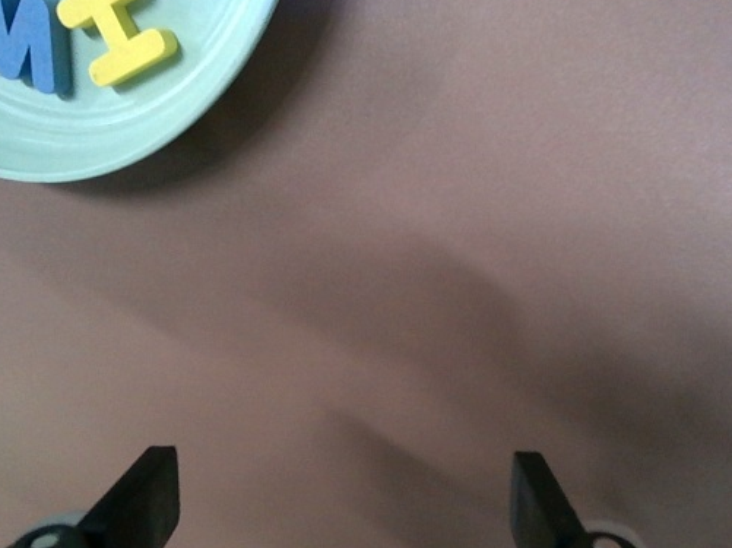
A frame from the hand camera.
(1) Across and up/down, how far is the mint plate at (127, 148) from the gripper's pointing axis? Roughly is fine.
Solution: 7 centimetres left and 10 centimetres up
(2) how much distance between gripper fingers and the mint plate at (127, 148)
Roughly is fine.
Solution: 12 centimetres
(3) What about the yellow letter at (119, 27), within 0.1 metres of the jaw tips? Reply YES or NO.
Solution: NO
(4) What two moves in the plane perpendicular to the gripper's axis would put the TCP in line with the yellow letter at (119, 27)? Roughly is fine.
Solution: 7 centimetres left and 14 centimetres up
